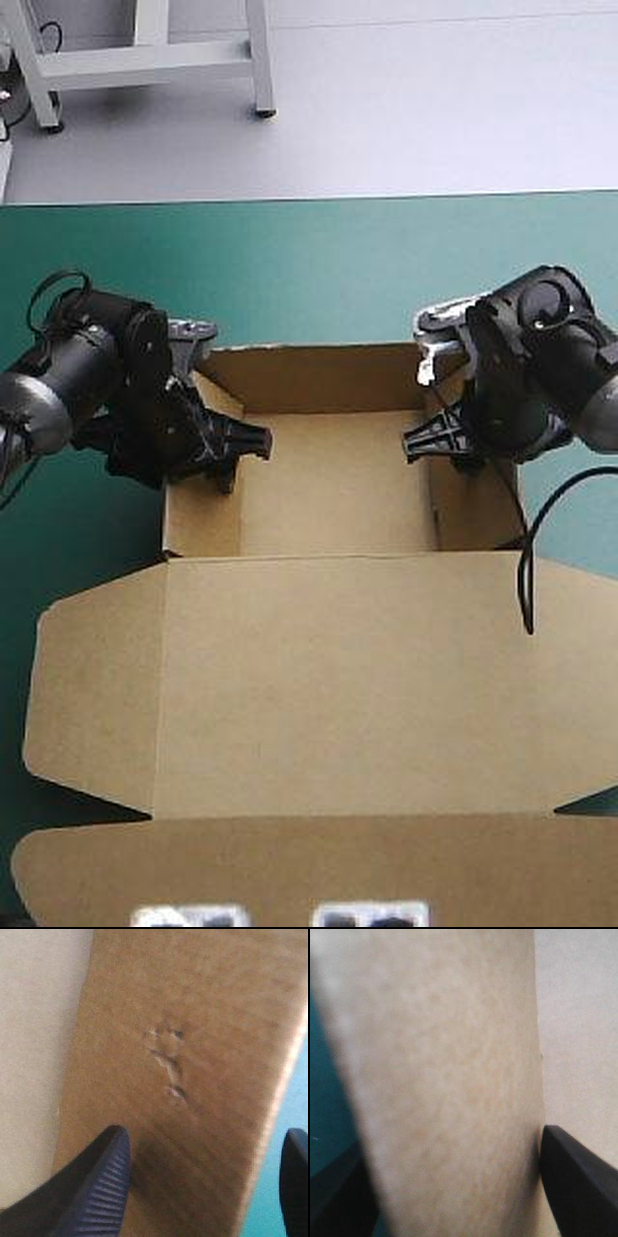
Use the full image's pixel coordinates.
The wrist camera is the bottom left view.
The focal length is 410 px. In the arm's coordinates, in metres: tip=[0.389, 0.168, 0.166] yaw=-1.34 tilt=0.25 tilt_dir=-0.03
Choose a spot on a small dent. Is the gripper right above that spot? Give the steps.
Small dent: at (166, 1059)
Going straight down, the gripper lands at: (205, 1156)
Offset right in the image ≈ -0.012 m
Offset up in the image ≈ 0.029 m
Image right, in the arm's axes = (cos(yaw), sin(yaw)) = (cos(-1.34), sin(-1.34)) = (0.229, -0.973)
Image up, in the arm's axes = (-sin(yaw), cos(yaw)) = (0.973, 0.229)
Move = offset right * image right + offset up * image up = -0.012 * (0.229, -0.973) + 0.029 * (0.973, 0.229) = (0.025, 0.018) m
Target = tip + move = (0.389, 0.168) + (0.025, 0.018) = (0.414, 0.186) m
Length of the move = sqrt(0.025^2 + 0.018^2) = 0.031 m
Lined up (within 0.02 m)? 0.031 >= 0.02, so no
